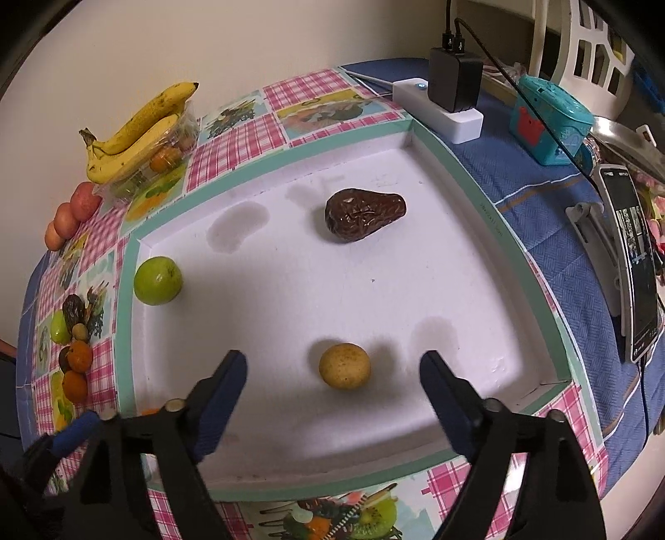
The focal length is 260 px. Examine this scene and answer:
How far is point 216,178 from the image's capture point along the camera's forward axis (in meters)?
0.229

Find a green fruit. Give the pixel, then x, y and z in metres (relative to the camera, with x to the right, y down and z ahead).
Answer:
[158, 281], at (-0.128, -0.003, 0.158)

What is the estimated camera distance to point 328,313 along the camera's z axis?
15.6cm

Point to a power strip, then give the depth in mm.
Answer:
(434, 120), 209 mm

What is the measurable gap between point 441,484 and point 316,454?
0.078 metres

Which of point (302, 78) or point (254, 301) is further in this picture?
point (302, 78)

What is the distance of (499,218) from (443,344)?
8.6 centimetres

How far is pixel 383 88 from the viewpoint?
0.898 feet

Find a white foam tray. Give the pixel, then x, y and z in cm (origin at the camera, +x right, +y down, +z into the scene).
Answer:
(291,299), at (-2.6, 0.9, 16.4)

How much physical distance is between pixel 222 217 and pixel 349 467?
0.710 feet

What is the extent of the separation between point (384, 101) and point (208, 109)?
1.029 feet

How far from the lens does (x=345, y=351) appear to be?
0.126 metres

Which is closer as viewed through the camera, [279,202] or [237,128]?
[279,202]

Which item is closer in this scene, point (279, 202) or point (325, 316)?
point (325, 316)

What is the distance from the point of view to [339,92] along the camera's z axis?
28.3 cm

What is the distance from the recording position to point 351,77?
0.982ft

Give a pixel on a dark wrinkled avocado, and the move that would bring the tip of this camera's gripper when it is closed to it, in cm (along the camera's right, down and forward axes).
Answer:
(365, 214), offset (1.9, -7.9, 1.8)

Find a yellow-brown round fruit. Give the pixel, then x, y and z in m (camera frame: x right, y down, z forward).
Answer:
[344, 366], at (0.006, 0.040, 0.122)

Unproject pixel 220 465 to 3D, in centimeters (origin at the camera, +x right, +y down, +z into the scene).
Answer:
(-7.4, 12.1, 12.8)

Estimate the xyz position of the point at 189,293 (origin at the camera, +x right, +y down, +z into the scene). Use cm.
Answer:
(-11.4, 0.6, 18.3)

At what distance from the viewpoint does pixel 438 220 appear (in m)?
0.167

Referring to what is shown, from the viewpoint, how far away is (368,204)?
148mm
